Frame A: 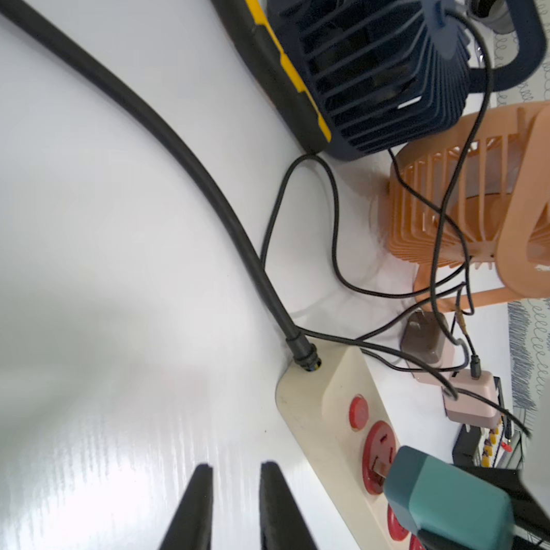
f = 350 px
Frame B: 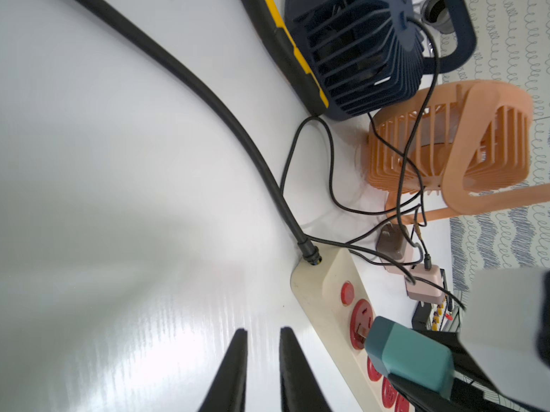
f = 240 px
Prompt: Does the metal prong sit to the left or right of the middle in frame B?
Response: right

